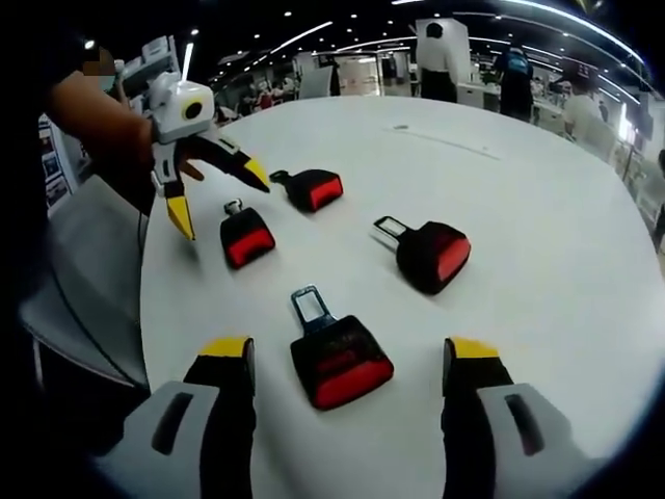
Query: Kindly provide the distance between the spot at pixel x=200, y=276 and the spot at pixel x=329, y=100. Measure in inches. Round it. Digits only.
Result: 53
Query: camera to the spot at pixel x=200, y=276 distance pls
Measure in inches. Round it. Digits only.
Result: 9
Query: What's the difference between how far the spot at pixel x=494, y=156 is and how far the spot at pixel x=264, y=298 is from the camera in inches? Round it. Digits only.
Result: 6
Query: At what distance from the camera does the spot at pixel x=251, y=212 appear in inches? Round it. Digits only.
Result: 9
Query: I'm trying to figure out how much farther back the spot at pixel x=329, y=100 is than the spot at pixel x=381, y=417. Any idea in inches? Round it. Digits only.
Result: 42
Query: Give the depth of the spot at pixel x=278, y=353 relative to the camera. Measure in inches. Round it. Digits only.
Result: 6
